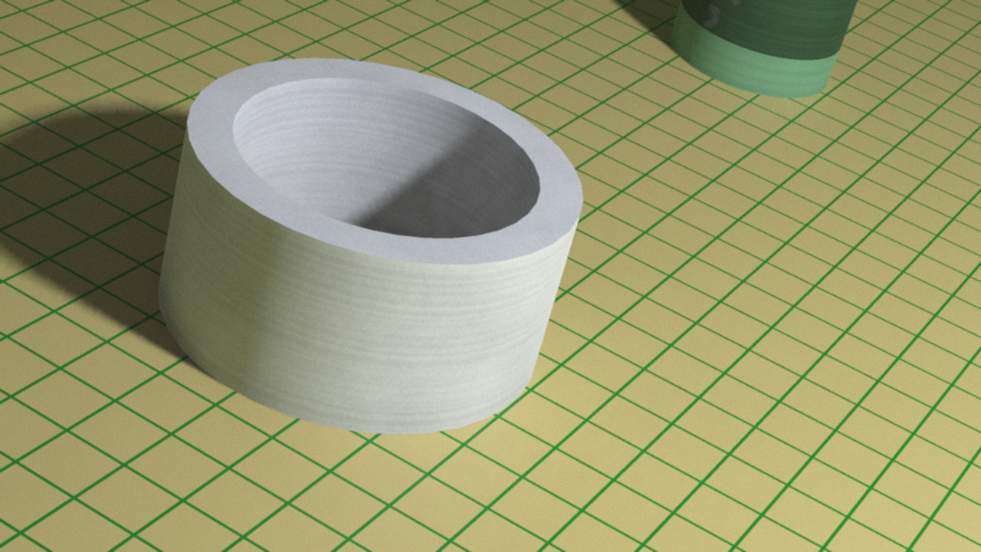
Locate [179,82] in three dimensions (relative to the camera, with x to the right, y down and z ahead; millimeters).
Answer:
(-93, -58, 581)

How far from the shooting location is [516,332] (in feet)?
1.513

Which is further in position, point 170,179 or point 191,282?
point 170,179

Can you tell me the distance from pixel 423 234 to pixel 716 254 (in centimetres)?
9.6

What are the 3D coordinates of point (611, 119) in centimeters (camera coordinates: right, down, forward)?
(3.9, -5.1, 63.0)

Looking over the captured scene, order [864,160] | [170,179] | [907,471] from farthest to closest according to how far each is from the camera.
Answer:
[864,160], [170,179], [907,471]

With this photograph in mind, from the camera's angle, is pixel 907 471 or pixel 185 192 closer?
pixel 185 192

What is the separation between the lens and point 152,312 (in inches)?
18.76

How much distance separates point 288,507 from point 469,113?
126mm

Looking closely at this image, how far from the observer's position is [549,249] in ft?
1.486

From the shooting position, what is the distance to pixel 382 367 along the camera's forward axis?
0.446 meters

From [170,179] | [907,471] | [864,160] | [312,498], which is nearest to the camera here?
[312,498]

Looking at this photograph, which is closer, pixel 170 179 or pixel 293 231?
pixel 293 231

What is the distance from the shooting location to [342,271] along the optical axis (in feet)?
1.419

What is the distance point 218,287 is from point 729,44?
0.275m

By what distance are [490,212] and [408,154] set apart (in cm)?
2.8

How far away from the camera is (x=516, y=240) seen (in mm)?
450

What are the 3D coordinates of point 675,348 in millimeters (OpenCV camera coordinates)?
(49, 19, 519)

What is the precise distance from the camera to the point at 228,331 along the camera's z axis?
452mm

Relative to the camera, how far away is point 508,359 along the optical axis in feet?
1.526

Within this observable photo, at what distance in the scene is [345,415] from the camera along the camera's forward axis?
452mm

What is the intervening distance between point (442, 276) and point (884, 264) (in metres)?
0.201

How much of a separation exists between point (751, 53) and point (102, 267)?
26.9 centimetres
